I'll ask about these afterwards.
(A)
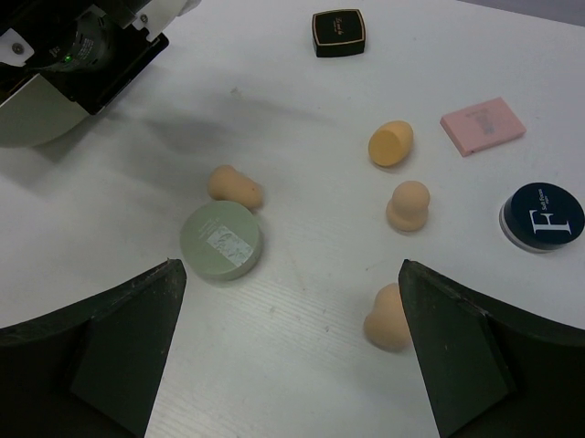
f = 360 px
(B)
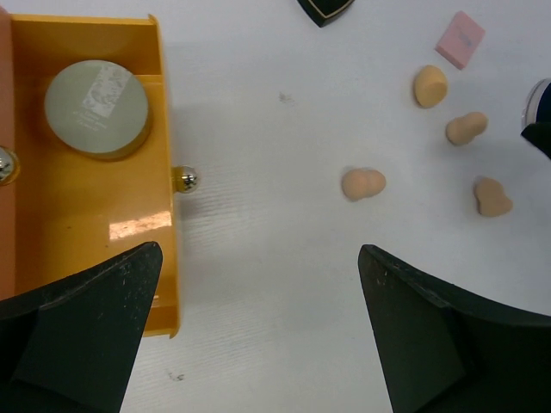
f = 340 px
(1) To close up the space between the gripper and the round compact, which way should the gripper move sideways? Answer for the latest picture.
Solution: Left.
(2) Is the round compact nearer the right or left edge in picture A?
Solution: Right.
